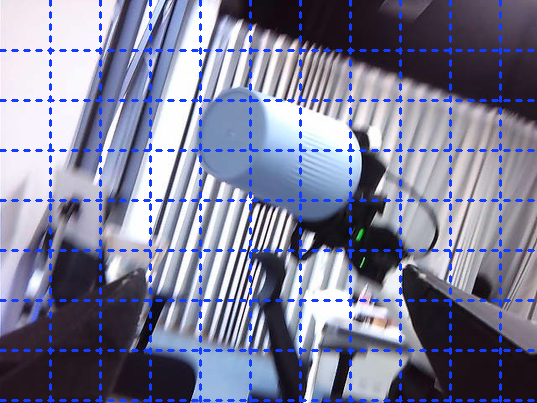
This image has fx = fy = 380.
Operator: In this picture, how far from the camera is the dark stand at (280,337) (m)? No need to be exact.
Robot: 1.7 metres.
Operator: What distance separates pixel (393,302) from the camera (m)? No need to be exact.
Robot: 0.5 metres.
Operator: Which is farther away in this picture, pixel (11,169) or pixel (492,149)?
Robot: Pixel (492,149).
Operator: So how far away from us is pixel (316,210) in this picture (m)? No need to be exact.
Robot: 0.4 metres.
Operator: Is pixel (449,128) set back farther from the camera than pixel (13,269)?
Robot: Yes.
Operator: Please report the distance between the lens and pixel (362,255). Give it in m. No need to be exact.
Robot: 0.5 metres.
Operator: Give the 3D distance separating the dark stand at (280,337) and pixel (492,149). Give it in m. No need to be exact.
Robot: 2.9 metres.
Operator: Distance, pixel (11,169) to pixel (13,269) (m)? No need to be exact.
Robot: 0.4 metres.
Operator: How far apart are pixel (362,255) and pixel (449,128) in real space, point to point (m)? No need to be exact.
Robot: 3.5 metres.
